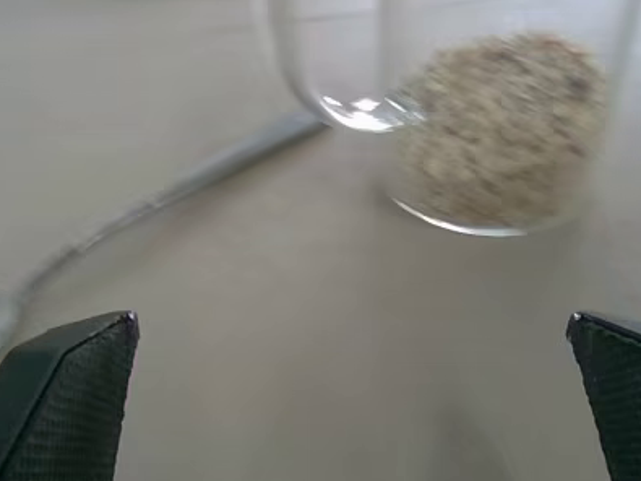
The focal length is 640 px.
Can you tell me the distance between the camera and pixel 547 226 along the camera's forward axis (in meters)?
0.184

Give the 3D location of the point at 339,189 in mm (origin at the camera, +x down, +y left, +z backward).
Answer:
(-16, -6, -203)

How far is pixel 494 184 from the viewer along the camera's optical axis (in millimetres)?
178

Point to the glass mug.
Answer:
[456,51]

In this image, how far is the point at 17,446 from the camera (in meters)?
0.060

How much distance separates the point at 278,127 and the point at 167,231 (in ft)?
0.185

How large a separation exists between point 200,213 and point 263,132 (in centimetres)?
4.1

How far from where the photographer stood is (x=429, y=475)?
0.123 meters

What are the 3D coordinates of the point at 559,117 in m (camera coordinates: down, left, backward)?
(-0.032, -0.063, -0.173)

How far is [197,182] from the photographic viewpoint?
206 mm

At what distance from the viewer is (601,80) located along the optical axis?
0.575 ft

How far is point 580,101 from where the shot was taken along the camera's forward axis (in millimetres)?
173

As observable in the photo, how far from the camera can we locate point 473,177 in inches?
7.03

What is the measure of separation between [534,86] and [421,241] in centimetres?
5.1

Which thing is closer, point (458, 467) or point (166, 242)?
point (458, 467)

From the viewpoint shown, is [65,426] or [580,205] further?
[580,205]
